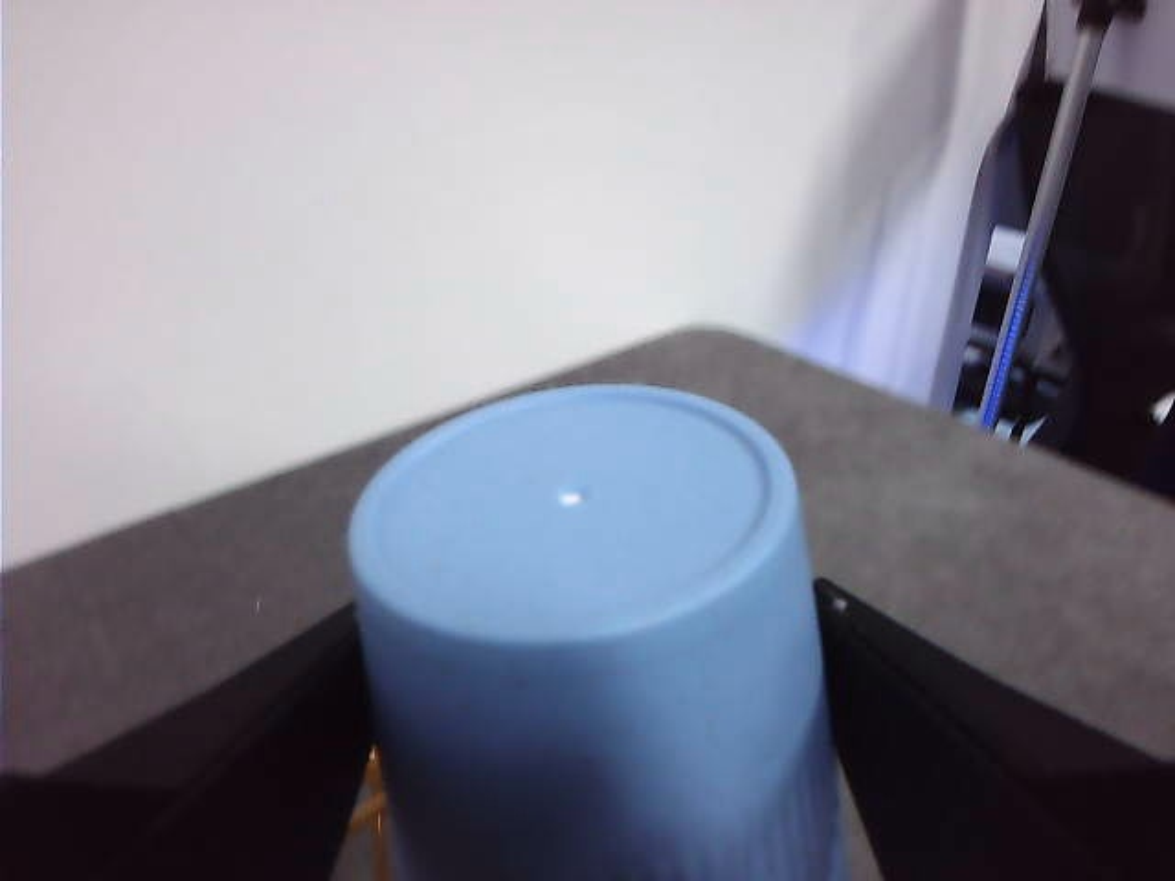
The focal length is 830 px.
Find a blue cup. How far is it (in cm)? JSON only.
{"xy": [590, 632], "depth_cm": 8.4}
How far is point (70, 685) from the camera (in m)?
0.490
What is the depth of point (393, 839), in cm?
11.0
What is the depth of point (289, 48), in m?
0.537
